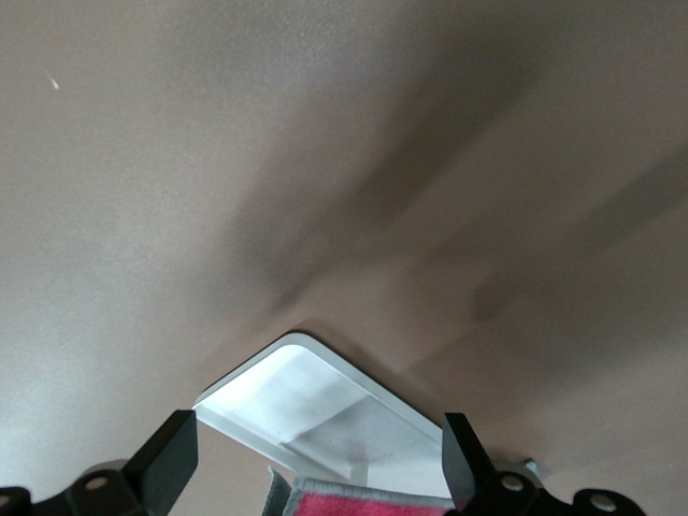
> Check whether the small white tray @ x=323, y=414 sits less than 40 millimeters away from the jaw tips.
no
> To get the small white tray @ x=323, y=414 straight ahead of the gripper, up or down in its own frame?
down
